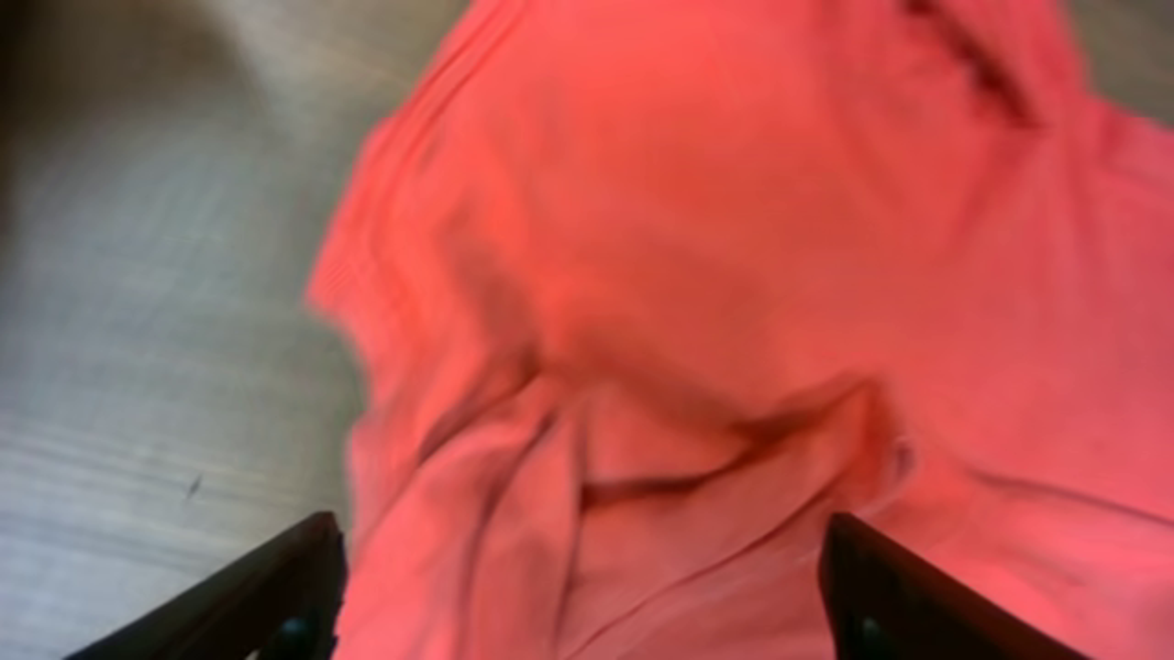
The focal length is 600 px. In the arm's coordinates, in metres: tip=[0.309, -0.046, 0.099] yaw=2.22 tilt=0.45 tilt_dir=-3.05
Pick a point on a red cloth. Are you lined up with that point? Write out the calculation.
Red cloth: at (743, 283)
Spot straight below the gripper: (503, 404)
Gap right in the picture ≈ 0.090 m
Gap up in the picture ≈ 0.042 m
Picture right, in the arm's axes = (cos(yaw), sin(yaw)) = (cos(2.22), sin(2.22)) = (-0.605, 0.797)
Picture up, in the arm's axes = (-sin(yaw), cos(yaw)) = (-0.797, -0.605)
Move = gap right · picture right + gap up · picture up = 0.090 · (-0.605, 0.797) + 0.042 · (-0.797, -0.605) = (-0.088, 0.046) m
New position = tip + move = (0.309, -0.046) + (-0.088, 0.046) = (0.221, 0.000) m
Length of the move = √((-0.088)² + 0.046²) = 0.099 m
Lined up (within 0.02 m)? 0.099 ≥ 0.02, so no
